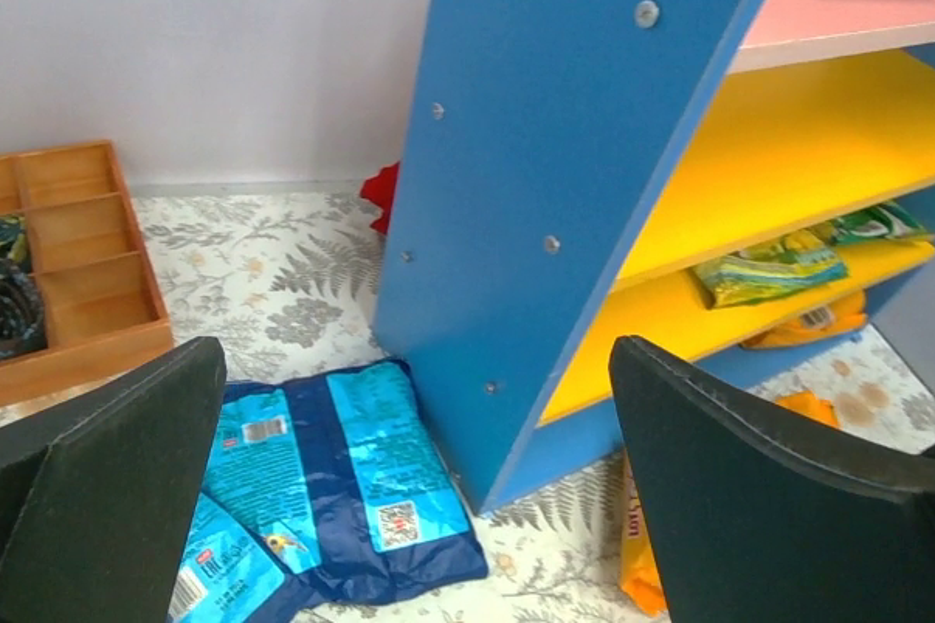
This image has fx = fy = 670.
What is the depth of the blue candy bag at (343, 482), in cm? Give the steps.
Actual size ~ 15.2 cm
Edge pixels: (234, 515), (436, 456)
Apparent size = sqrt((436 - 234)**2 + (515 - 456)**2) = 210 px
Depth = focal length * actual size / apparent size = 670 * 15.2 / 210 = 48.5 cm
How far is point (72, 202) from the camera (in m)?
0.618
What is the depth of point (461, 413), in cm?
50.0
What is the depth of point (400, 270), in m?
0.540
